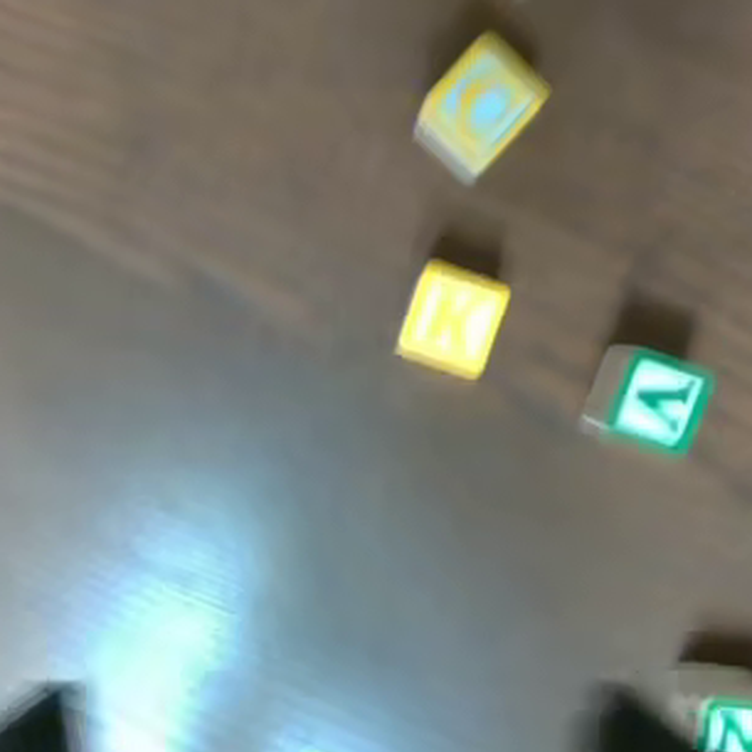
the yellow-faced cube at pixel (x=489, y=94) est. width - 1.5in
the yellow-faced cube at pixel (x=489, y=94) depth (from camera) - 10.2in
